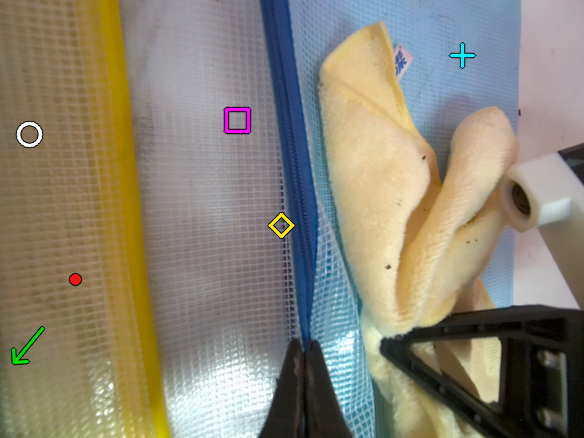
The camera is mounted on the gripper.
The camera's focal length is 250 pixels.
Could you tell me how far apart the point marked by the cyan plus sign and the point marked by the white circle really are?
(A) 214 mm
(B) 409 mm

(A)

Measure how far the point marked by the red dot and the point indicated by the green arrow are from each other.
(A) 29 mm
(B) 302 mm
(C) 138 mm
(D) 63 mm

(A)

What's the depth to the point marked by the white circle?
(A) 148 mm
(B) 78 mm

(B)

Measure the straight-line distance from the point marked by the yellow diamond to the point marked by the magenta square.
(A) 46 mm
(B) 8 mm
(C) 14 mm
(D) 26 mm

(A)

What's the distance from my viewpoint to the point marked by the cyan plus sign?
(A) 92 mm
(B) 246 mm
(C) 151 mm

(C)

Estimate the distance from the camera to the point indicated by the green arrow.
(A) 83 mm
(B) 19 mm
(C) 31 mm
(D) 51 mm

(A)

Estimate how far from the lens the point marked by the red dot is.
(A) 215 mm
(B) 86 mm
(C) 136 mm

(B)

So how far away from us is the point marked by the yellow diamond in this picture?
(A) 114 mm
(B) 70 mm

(A)

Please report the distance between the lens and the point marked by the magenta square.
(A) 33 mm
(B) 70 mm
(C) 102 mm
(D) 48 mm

(C)

